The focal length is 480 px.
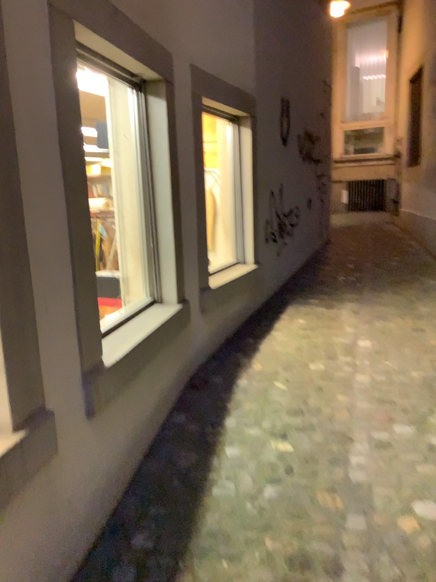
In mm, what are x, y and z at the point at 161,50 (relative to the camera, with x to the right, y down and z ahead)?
(-273, -1144, 2340)

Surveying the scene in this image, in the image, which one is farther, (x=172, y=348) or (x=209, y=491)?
(x=172, y=348)

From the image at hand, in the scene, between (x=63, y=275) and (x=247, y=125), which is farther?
(x=247, y=125)

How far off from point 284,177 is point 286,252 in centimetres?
73

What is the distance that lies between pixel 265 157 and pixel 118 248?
75.5 inches

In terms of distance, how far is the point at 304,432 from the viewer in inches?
90.0

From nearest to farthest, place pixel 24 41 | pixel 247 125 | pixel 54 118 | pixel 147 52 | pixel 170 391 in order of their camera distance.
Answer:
1. pixel 24 41
2. pixel 54 118
3. pixel 147 52
4. pixel 170 391
5. pixel 247 125

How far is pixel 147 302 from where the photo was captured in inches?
103

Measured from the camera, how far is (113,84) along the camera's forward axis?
8.34 feet

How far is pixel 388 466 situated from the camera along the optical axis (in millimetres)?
2020

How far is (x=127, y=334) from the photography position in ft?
6.97

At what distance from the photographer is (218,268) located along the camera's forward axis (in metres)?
3.59

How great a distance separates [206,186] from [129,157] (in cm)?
66

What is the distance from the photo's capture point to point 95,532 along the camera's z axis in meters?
1.72

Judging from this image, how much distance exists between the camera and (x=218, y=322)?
10.7 ft

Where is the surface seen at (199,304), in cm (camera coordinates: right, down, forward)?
(-11, 12, 298)

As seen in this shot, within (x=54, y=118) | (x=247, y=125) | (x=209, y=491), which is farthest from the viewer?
(x=247, y=125)

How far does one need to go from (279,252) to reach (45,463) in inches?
132

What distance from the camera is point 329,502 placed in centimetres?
183

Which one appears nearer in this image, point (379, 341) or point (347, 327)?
point (379, 341)

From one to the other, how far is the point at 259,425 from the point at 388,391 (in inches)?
31.3

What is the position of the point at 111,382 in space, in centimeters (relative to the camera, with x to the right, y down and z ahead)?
(-40, 37, 181)

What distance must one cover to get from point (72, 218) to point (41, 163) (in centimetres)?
22
